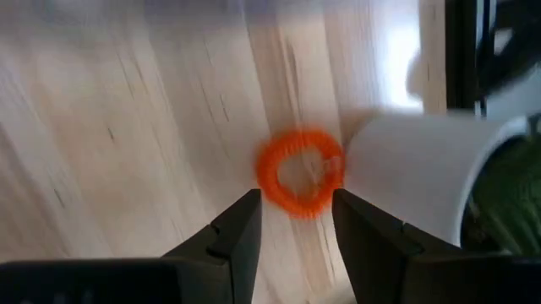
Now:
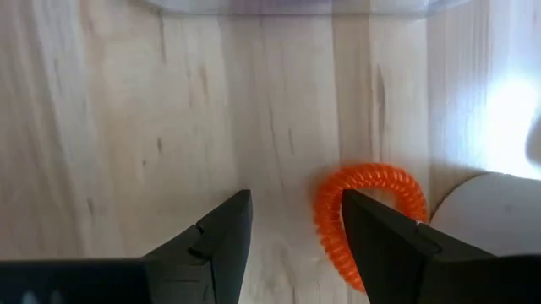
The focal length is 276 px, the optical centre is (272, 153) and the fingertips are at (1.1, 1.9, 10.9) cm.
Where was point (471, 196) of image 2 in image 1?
[378, 137]
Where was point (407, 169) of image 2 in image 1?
[321, 122]
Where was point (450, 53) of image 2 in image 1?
[342, 20]
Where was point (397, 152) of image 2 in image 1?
[312, 109]
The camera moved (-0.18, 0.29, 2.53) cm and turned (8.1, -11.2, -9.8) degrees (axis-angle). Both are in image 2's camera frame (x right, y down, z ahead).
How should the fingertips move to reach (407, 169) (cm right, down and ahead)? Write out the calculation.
Same point in image 1: (321, 122)
Lens distortion: small
With the camera's turn undone = (321, 122) rotated by (-8.1, 11.2, 9.8) degrees = (380, 174)
Shift in x = 380 - 407 = -27 px
Pixels from centre = 380 - 272 = 108 px
Depth = (focal length * move right - pixels from centre * move ahead) / shift = (276 * (-0.18) - 108 * 2.53) / (-27) = (-49.68 - 273.24) / (-27) = -322.92 / (-27) = 12.0 cm
Right of the camera = (x - centre x) * depth / focal length = (407 - 272) * 12.0 / 276 = 5.9 cm
Down from the camera = (y - centre y) * depth / focal length = (169 - 153) * 12.0 / 276 = 0.7 cm
Offset = (right, down, depth) - fingertips = (5.9, 0.7, 12.0) - (1.1, 1.9, 10.9) = (4.8, -1.2, 1.1) cm
Between the fingers? maybe
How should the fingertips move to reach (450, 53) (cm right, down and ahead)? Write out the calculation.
Same point in image 1: (342, 20)
Lens distortion: small
With the camera's turn undone = (342, 20) rotated by (-8.1, 11.2, 9.8) degrees = (417, 75)
Shift in x = 417 - 450 = -33 px
Pixels from centre = 417 - 272 = 145 px
Depth = (focal length * move right - pixels from centre * move ahead) / shift = (276 * (-0.18) - 145 * 2.53) / (-33) = (-49.68 - 366.85) / (-33) = -416.53 / (-33) = 12.6 cm
Right of the camera = (x - centre x) * depth / focal length = (450 - 272) * 12.6 / 276 = 8.1 cm
Down from the camera = (y - centre y) * depth / focal length = (53 - 153) * 12.6 / 276 = -4.6 cm
Offset = (right, down, depth) - fingertips = (8.1, -4.6, 12.6) - (1.1, 1.9, 10.9) = (7.0, -6.5, 1.7) cm
Between the fingers? no
